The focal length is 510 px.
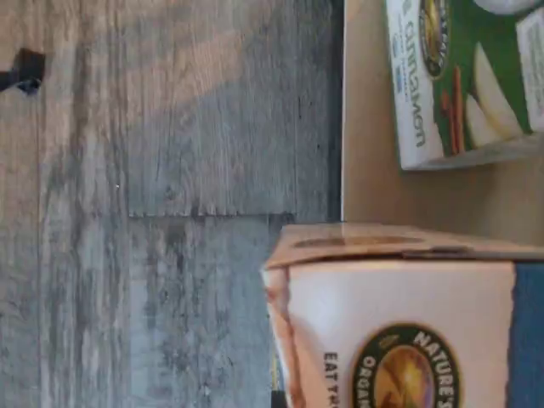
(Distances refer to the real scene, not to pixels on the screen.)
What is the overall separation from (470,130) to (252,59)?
0.23 metres

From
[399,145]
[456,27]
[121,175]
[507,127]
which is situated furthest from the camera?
[121,175]

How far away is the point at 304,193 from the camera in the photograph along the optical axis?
16.14 inches

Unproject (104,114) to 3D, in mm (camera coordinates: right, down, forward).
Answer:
(-138, -78, 406)

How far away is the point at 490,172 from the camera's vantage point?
33.3 centimetres

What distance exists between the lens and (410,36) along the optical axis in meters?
0.28

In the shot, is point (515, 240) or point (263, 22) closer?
point (515, 240)

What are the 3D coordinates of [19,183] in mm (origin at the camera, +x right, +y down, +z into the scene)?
(-204, -24, 404)

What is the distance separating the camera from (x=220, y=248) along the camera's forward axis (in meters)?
0.41

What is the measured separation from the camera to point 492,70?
0.20 m

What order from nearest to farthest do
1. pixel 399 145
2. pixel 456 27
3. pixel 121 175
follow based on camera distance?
1. pixel 456 27
2. pixel 399 145
3. pixel 121 175

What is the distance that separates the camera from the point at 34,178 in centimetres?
40.4

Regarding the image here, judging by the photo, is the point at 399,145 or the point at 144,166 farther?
the point at 144,166

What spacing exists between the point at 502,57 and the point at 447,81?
49 millimetres

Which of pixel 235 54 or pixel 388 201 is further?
pixel 235 54

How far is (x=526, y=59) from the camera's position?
0.17m

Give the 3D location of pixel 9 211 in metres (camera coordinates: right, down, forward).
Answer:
(-0.211, -0.002, 0.403)

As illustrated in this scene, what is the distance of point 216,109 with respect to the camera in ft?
1.34

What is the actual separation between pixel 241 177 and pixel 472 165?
17.9 cm

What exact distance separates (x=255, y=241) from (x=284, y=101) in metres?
0.12

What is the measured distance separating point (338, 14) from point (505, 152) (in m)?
0.23

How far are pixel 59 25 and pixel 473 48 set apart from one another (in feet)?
1.09

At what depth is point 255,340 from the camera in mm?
407
